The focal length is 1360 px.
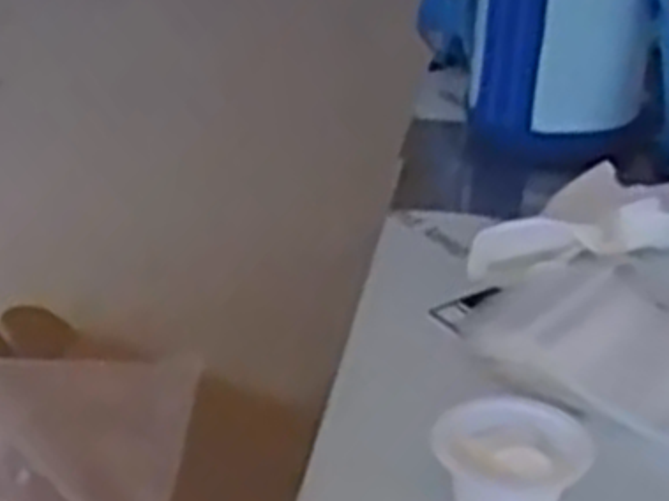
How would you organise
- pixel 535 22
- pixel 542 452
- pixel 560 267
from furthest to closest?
pixel 535 22
pixel 560 267
pixel 542 452

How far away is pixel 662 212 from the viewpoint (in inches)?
25.74

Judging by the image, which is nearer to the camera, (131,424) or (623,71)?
(623,71)

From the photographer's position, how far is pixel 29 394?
1.075m

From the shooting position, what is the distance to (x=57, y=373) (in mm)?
1104

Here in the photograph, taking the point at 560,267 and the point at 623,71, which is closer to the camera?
the point at 560,267

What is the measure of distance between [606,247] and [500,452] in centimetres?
17.6

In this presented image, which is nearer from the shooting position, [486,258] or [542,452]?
[542,452]

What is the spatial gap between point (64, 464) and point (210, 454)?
39.6 cm

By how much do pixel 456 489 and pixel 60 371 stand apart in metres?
0.689

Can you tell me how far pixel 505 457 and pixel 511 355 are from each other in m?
0.079

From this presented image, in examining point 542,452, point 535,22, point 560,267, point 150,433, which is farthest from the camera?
point 150,433

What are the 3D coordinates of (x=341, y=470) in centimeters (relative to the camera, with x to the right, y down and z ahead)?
(0.2, 7.9, 48.4)

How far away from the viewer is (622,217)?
0.630m

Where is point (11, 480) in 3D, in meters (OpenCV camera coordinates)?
(-0.258, 0.184, 1.070)

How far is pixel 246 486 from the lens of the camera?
1391 millimetres

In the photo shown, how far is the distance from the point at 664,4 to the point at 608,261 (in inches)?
6.71

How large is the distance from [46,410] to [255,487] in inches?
14.58

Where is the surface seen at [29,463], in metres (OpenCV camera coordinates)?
(-0.243, 0.169, 1.068)

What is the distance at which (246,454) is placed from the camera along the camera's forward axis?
1.398 metres

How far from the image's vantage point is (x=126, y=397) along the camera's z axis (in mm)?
1091

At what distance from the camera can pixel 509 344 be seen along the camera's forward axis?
21.50 inches

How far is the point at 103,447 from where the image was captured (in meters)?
1.055
